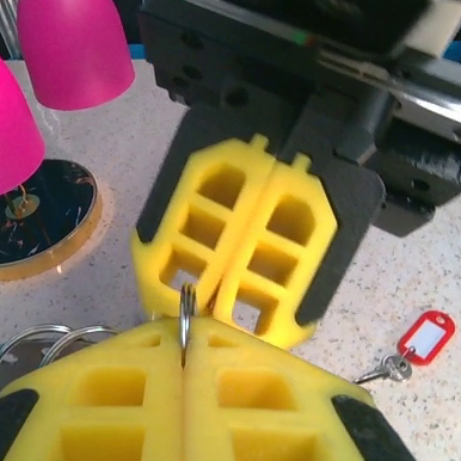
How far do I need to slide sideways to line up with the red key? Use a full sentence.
With respect to the gripper tips, the lateral displacement of the red key is 6.8in right.
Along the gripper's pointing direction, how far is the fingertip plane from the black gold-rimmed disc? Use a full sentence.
In the pointing direction, the distance still to close between the jaws and the black gold-rimmed disc is 11.1in.
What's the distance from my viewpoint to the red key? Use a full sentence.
The red key lies at roughly 12.6in from the camera.
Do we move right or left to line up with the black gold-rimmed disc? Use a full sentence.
In this image, the black gold-rimmed disc sits on the gripper's left.
